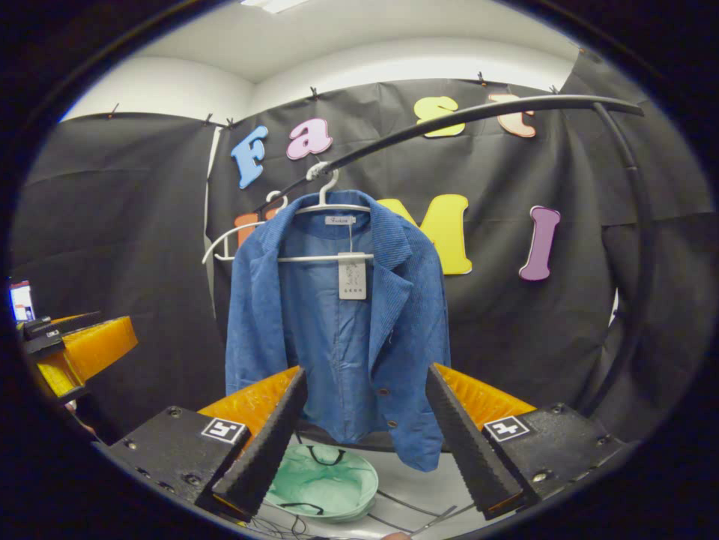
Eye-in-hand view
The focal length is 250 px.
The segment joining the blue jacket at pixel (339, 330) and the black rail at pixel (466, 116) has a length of 42 centimeters.
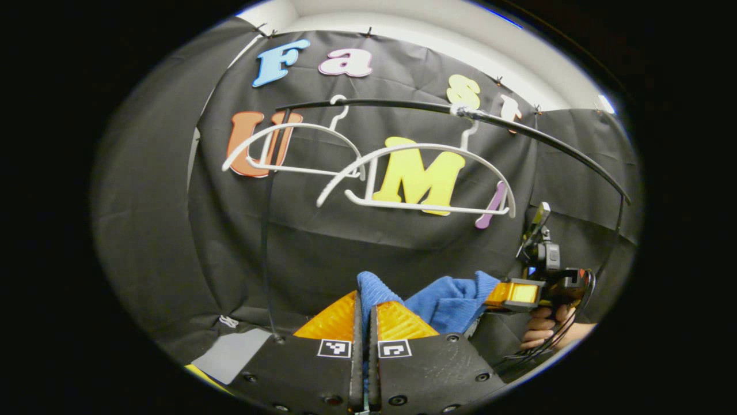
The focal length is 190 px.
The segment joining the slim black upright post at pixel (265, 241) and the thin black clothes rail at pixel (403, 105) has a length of 48 centimeters.
